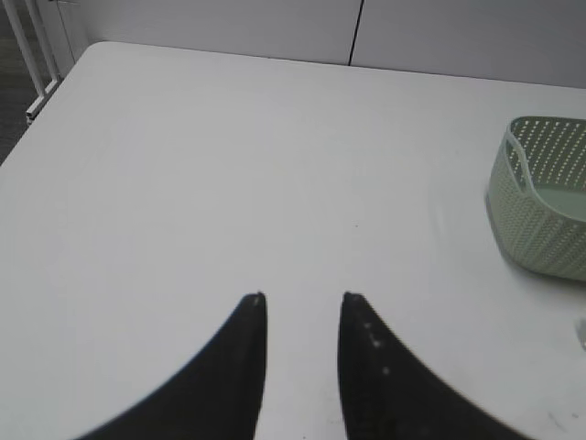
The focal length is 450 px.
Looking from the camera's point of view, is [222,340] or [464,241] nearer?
[222,340]

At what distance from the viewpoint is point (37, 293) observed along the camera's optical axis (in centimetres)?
36.8

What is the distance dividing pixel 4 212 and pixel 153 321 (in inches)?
7.65

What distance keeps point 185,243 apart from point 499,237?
0.285m

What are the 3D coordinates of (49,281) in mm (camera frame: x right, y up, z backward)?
(-201, -63, -375)

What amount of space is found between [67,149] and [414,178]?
1.211 ft

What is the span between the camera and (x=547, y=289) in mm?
386

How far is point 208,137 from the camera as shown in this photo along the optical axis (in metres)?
0.506

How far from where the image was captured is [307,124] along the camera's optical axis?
20.93 inches

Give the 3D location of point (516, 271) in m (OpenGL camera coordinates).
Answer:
(0.196, -0.059, -0.398)

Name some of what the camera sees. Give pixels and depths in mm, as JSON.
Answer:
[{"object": "basket", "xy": [541, 212], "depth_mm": 335}]

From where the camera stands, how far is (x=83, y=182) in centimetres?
45.1

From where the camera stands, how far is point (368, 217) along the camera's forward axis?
43.3 centimetres

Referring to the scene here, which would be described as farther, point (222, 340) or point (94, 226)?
point (94, 226)

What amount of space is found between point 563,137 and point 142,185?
405mm

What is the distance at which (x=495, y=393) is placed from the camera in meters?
0.325

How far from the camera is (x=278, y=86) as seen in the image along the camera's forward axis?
587mm

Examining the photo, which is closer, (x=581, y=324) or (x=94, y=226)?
(x=581, y=324)
